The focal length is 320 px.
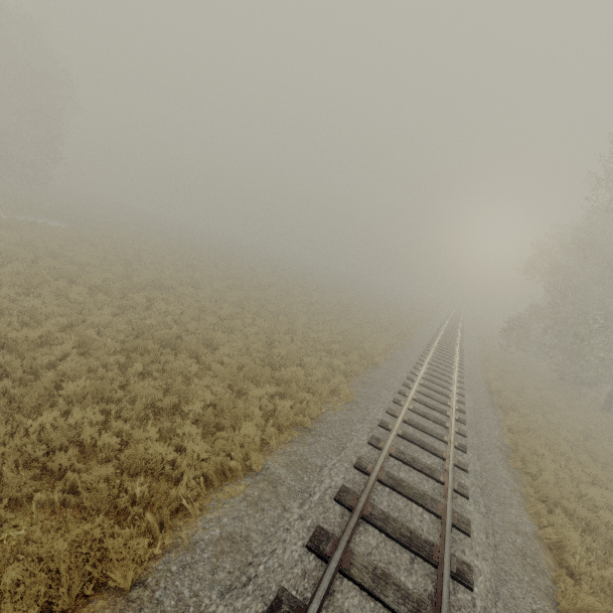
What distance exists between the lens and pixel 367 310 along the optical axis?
29666mm

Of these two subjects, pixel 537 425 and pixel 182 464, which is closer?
pixel 182 464

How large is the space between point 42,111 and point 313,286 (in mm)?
32541

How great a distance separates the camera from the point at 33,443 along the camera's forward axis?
5953 mm

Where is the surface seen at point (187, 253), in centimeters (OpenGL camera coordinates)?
(-1112, 500, -3025)

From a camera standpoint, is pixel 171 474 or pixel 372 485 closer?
pixel 171 474

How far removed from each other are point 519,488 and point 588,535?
169 cm

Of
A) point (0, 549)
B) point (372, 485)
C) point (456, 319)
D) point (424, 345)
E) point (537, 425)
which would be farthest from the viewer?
point (456, 319)

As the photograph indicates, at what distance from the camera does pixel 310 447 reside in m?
7.70

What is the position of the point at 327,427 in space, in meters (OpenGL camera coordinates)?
(0.58, -3.28, -8.80)

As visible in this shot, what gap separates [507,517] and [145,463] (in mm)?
8074

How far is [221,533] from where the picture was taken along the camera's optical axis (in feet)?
16.3

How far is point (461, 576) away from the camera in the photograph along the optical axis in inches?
208

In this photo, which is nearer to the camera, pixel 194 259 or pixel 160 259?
pixel 160 259

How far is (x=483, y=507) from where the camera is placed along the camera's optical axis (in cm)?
734

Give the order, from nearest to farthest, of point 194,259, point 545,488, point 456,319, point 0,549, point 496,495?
point 0,549
point 496,495
point 545,488
point 194,259
point 456,319

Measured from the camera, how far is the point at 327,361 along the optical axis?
1453 cm

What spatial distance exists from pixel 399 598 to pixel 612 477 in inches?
483

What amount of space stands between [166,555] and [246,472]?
2200 mm

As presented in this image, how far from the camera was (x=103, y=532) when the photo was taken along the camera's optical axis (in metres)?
4.94

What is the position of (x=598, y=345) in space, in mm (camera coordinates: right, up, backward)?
(16862, -2268, -18441)
